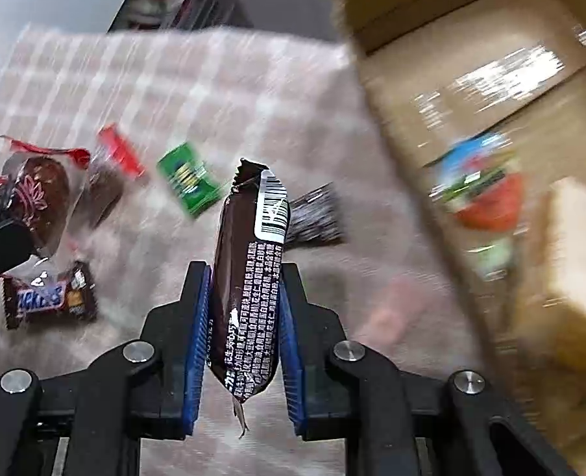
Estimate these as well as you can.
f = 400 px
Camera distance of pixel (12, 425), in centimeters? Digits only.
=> 5
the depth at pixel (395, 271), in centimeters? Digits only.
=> 20
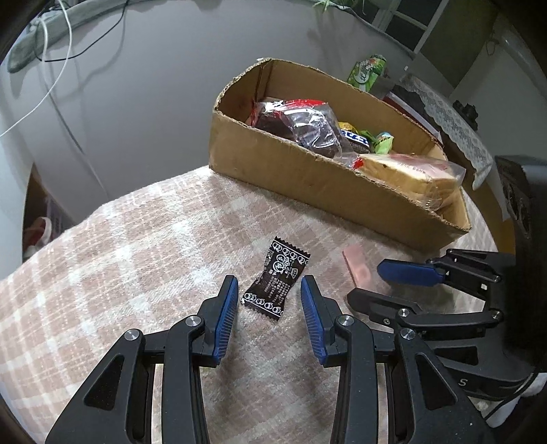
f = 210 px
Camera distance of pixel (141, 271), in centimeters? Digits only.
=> 12
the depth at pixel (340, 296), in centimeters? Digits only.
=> 15
